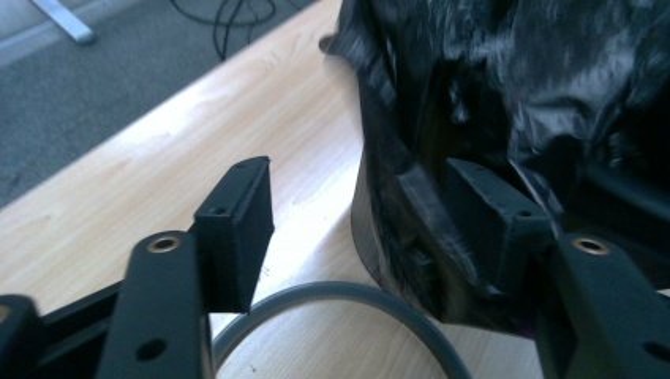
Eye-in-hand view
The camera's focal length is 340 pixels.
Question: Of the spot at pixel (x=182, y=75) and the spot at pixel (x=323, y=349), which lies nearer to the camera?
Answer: That's the spot at pixel (x=323, y=349).

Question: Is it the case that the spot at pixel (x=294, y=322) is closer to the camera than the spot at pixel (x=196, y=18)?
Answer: Yes

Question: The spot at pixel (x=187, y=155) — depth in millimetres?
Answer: It's roughly 391 mm from the lens.

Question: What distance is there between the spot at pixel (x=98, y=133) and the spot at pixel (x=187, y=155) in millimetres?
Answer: I'd say 967 mm.

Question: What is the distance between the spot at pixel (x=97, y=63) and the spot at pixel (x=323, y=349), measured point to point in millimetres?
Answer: It comes to 1433 mm.

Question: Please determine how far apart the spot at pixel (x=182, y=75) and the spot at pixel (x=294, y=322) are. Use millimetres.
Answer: Somewhere around 1228 mm.

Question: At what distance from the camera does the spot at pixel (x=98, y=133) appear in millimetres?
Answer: The depth is 1125 mm.

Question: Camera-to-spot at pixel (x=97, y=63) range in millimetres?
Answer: The depth is 1265 mm.

